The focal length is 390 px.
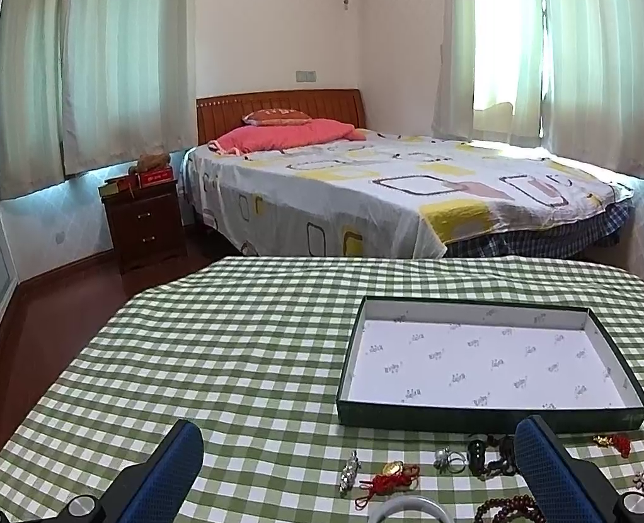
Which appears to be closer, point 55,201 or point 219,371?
point 219,371

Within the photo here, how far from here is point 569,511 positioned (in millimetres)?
62

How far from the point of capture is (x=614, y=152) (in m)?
1.38

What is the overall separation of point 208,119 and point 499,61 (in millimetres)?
1846

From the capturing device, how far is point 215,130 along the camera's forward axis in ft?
8.10

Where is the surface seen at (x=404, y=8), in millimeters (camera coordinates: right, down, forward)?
(542, -1913, 2383)

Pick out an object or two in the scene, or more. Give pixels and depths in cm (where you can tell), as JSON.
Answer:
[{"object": "ring", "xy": [446, 456]}, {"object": "bed", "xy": [386, 191], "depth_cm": 95.5}, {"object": "nightstand", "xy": [143, 225], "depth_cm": 211.1}, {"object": "red knot charm", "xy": [392, 477], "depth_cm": 27.5}, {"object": "shallow dark box", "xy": [487, 414], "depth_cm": 30.6}, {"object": "silver pendant", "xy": [350, 471], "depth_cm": 28.8}]

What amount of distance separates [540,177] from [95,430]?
61.22 inches

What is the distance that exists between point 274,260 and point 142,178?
1.68 metres

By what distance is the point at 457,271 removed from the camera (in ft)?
2.26

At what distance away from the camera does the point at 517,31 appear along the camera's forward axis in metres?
1.65

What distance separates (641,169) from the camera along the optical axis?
1321 millimetres

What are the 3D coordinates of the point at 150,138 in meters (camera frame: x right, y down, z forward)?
(-1.106, -0.821, 2.241)

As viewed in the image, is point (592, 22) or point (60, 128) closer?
point (592, 22)

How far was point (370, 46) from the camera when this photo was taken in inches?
109.38

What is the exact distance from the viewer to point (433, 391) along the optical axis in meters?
0.38

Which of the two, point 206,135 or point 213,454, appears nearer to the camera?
point 213,454

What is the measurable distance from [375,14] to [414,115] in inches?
38.51
